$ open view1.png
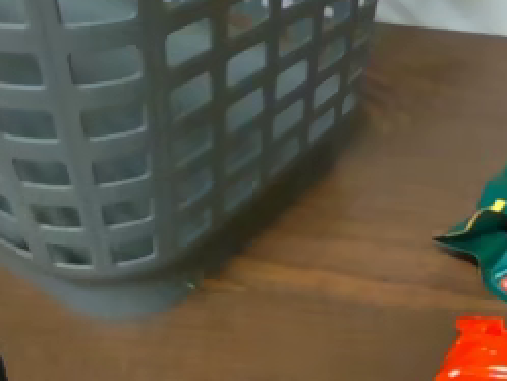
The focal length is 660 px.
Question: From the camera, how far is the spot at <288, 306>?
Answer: 0.329 metres.

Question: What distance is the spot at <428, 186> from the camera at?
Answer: That's 0.400 metres.

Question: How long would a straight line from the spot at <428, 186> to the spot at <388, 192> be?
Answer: approx 0.027 metres

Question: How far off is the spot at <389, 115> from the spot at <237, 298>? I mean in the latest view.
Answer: Approximately 0.201 metres.

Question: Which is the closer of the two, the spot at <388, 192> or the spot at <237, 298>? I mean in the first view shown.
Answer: Should be the spot at <237, 298>.

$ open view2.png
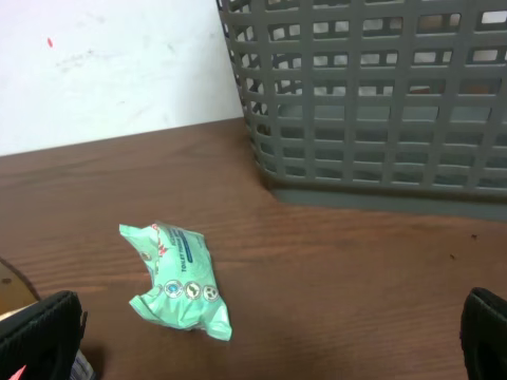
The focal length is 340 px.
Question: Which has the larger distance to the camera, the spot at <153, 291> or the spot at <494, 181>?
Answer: The spot at <494, 181> is farther.

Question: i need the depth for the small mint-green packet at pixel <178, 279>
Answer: I'd say 0.263 metres.

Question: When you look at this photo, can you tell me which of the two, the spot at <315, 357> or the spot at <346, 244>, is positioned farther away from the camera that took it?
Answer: That would be the spot at <346, 244>.

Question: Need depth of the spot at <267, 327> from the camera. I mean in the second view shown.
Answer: Roughly 0.270 metres.

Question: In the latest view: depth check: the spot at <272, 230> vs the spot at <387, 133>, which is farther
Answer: Probably the spot at <272, 230>.

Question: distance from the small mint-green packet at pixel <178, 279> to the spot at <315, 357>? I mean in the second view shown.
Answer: Looks like 0.116 metres.

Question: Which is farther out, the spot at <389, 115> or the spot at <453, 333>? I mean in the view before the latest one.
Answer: The farther one is the spot at <389, 115>.

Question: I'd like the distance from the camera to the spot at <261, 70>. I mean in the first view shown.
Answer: 0.284 metres or so.

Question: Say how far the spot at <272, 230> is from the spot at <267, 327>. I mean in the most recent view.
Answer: Looks like 0.115 metres.

